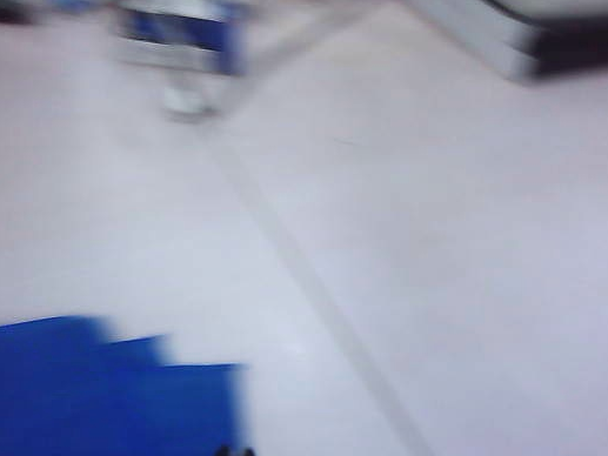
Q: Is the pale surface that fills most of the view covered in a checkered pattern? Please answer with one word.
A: No
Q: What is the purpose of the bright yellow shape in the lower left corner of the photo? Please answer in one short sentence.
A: The shape in the lower left corner is blue rather than yellow, and its purpose is not clear from the photo.
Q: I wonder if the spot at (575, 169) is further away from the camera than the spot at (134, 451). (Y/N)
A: Y
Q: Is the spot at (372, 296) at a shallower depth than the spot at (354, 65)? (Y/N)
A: Y
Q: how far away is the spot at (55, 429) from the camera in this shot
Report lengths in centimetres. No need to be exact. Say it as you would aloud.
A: twenty-two centimetres
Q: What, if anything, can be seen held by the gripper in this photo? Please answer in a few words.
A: Nothing visibly held.
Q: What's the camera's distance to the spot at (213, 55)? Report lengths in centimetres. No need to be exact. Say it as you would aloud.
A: forty-six centimetres
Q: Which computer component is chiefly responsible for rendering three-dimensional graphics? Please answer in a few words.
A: The graphics processing unit
